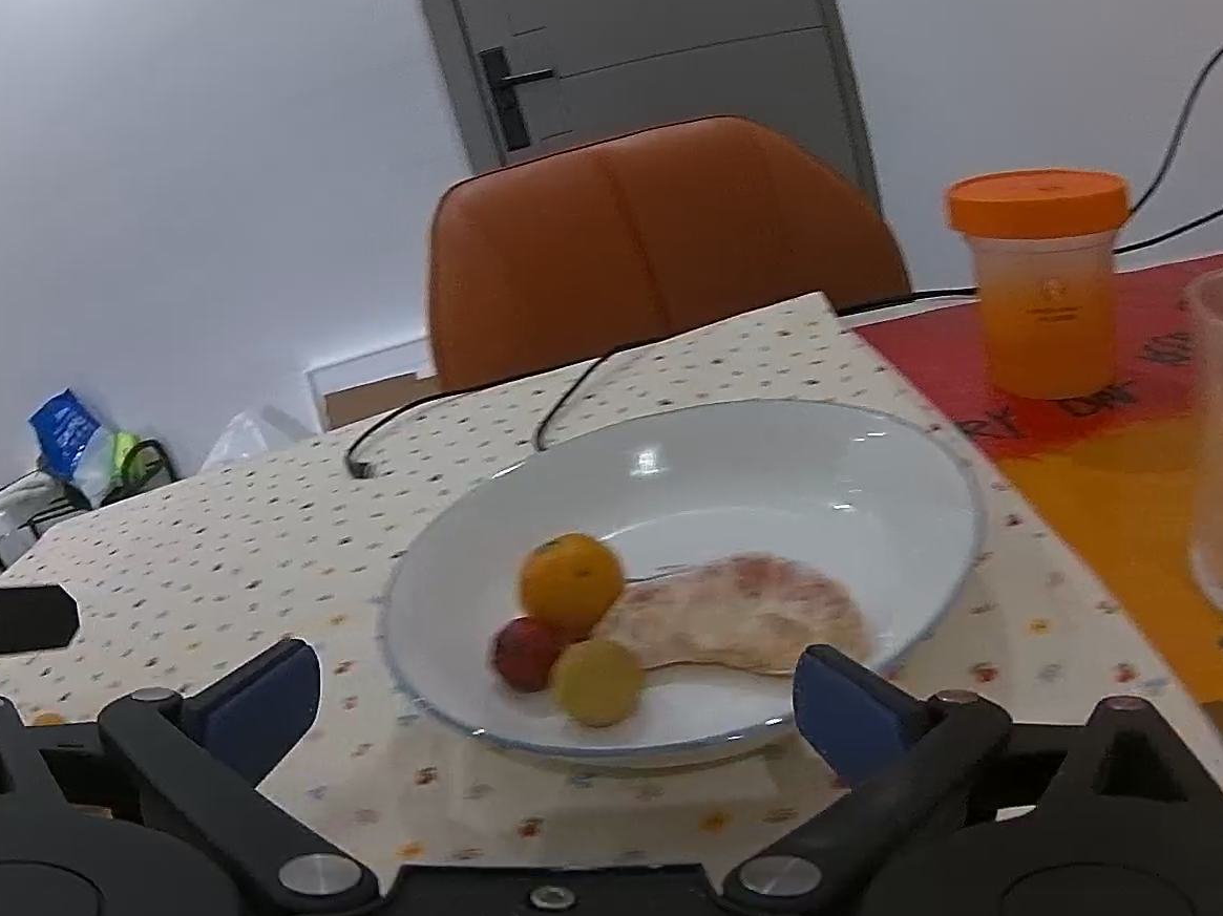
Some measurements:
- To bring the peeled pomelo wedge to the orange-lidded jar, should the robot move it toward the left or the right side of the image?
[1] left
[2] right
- 2
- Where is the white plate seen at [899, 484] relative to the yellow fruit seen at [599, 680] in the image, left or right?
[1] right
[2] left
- 1
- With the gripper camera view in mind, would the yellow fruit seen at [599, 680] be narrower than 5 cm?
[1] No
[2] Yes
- 2
